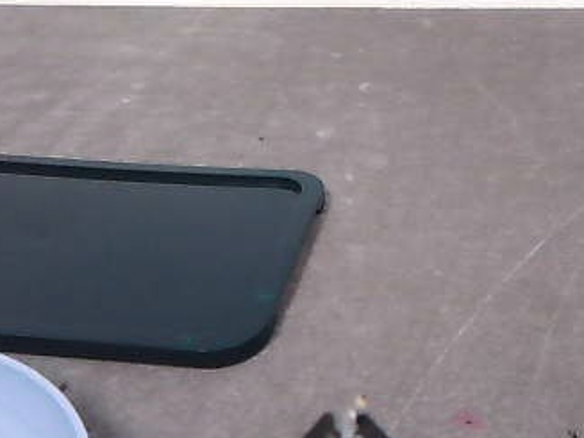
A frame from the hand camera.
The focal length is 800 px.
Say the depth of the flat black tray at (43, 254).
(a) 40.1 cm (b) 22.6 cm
a
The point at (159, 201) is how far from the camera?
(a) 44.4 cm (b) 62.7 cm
a
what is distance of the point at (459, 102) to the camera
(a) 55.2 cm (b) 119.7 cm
a
